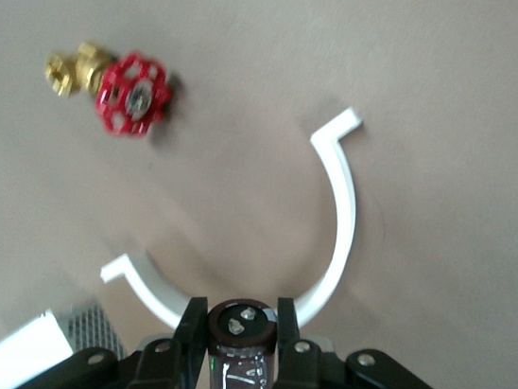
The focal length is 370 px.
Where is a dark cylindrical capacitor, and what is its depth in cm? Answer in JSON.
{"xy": [240, 329], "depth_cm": 14.1}
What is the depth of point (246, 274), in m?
0.244
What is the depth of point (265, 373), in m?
0.143
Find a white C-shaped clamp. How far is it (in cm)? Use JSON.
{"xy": [341, 209], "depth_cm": 19.4}
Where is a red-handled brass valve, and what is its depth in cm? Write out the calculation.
Location: (128, 93)
Opposite edges: (46, 63), (164, 109)
Apparent size = √((164 − 46)² + (109 − 63)²) = 127 px
Physical size ≈ 7.7 cm
Distance = focal length × physical size / apparent size = 370 × 7.7 / 127 = 22.4 cm
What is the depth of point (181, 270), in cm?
25.9
